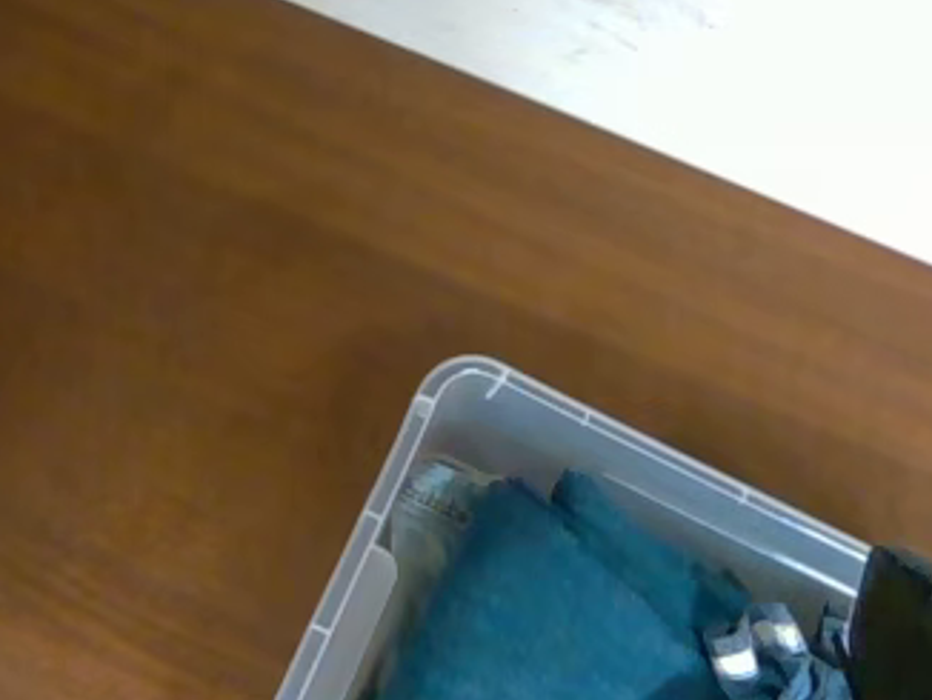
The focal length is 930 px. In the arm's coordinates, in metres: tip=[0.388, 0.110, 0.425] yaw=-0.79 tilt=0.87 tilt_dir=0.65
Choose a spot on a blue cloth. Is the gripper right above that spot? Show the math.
Blue cloth: pixel (567, 644)
Spot straight below the gripper: (283, 658)
Offset right in the image ≈ 0.121 m
Offset up in the image ≈ 0.006 m
Image right, in the arm's axes = (cos(yaw), sin(yaw)) = (cos(-0.79), sin(-0.79)) = (0.704, -0.710)
Image up, in the arm's axes = (-sin(yaw), cos(yaw)) = (0.710, 0.704)
Move = offset right × image right + offset up × image up = 0.121 × (0.704, -0.710) + 0.006 × (0.710, 0.704) = (0.089, -0.082) m
New position = tip + move = (0.388, 0.110) + (0.089, -0.082) = (0.477, 0.028) m
Distance to move = √(0.089² + (-0.082)²) = 0.121 m
Lined up (within 0.02 m)? 0.121 ≥ 0.02, so no
